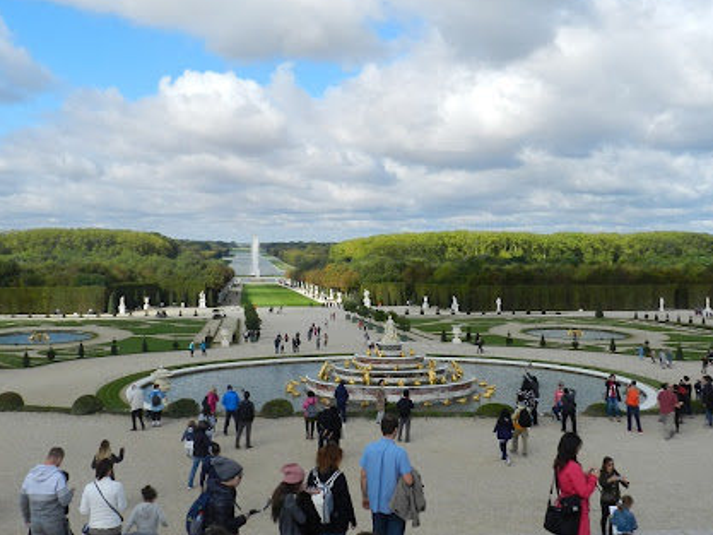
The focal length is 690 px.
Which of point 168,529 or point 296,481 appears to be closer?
point 296,481

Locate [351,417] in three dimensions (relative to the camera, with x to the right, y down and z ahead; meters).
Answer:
(-0.19, 4.72, 21.81)

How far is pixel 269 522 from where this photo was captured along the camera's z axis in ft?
38.7

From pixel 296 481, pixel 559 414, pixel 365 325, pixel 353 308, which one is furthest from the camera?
pixel 353 308

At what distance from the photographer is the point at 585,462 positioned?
1667 centimetres

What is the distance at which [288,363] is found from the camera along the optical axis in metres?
36.8

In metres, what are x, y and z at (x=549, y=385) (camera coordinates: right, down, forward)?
(8.18, 5.02, 30.11)

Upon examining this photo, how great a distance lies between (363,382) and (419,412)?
6.20m

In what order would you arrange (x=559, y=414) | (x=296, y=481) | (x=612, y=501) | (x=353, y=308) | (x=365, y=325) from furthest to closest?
(x=353, y=308), (x=365, y=325), (x=559, y=414), (x=612, y=501), (x=296, y=481)

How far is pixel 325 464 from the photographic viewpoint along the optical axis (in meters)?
6.95

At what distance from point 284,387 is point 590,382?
13380mm

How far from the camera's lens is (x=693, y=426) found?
820 inches

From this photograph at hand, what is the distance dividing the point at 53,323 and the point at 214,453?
57.5 metres

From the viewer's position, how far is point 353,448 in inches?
699

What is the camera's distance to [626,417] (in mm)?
21717

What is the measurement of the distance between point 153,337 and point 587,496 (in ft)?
145

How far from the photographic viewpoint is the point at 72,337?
5128cm

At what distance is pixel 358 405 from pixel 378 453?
60.0 ft

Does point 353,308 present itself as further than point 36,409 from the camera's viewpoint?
Yes

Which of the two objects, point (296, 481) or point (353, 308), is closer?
point (296, 481)

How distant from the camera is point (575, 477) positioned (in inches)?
288

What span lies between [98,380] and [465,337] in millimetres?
26262

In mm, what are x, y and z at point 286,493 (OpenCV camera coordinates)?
(-678, 2159, 6628)
